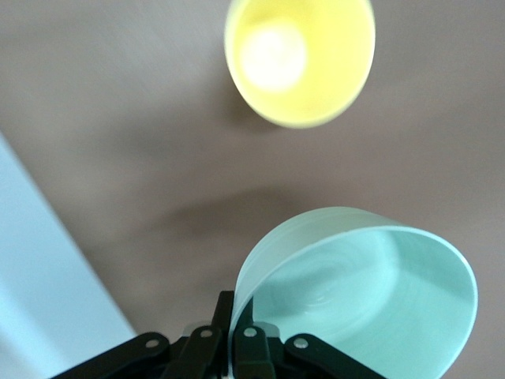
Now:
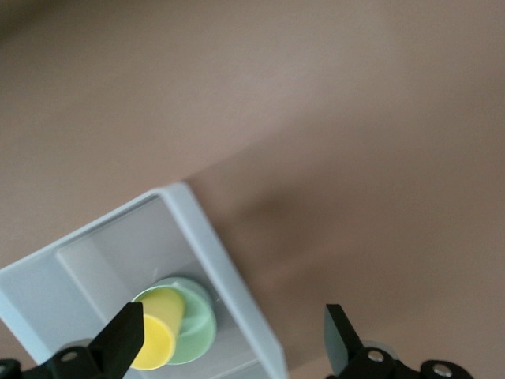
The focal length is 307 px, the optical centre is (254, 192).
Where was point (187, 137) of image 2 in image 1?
out of view
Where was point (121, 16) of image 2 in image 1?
out of view
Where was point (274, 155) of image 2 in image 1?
[124, 46]
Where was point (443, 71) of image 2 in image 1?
out of view
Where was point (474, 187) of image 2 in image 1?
[435, 151]
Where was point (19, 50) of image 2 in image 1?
out of view
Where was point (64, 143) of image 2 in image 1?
out of view
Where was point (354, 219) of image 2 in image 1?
[260, 181]
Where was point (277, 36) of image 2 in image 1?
out of view
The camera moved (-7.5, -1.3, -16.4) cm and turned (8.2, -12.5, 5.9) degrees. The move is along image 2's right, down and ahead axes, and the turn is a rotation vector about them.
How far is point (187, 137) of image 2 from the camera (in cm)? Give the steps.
In image 1: out of view, so can't triangulate
Depth by eye ≈ 39.3 cm
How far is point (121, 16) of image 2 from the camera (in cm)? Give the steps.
In image 1: out of view, so can't triangulate
Depth by eye ≈ 35.9 cm
